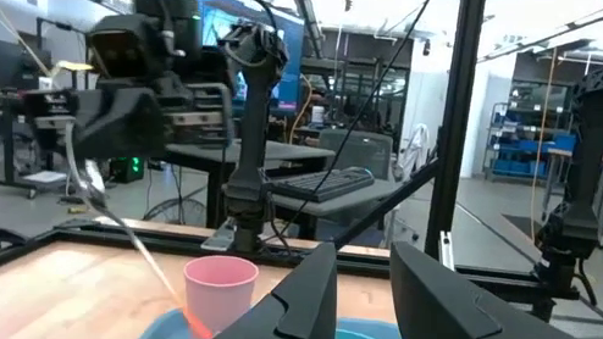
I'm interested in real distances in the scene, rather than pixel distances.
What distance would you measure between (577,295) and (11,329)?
0.946m

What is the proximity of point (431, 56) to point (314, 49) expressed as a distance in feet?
5.293

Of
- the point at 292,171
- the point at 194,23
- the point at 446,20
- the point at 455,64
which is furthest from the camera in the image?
the point at 446,20

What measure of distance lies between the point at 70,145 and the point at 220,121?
4.50 inches

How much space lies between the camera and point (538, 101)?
5.727 m

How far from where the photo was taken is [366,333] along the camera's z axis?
1.676 feet

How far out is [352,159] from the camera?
103.28 inches

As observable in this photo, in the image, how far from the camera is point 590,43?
17.423 feet

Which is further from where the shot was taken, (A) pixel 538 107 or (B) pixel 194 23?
(A) pixel 538 107

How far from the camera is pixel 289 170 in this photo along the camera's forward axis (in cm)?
146.4

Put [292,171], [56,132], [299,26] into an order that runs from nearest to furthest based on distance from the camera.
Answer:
1. [56,132]
2. [292,171]
3. [299,26]

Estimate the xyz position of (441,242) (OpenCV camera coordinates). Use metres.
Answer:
(0.264, 0.137, 0.728)

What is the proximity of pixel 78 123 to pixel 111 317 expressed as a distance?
1.074 feet

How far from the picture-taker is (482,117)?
582.8cm

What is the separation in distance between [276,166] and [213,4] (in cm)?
58.5

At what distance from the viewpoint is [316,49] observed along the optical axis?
556.3cm

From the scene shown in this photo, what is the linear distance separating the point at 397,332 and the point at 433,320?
48.5 centimetres

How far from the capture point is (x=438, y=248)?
0.735 meters

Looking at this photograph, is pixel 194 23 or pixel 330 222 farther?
pixel 330 222

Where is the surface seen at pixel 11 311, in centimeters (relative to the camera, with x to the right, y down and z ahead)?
(-37.7, 18.5, 52.2)

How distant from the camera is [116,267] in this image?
685 mm

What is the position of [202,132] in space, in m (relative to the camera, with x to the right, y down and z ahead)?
(-0.087, -0.033, 0.356)

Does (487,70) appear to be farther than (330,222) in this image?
Yes
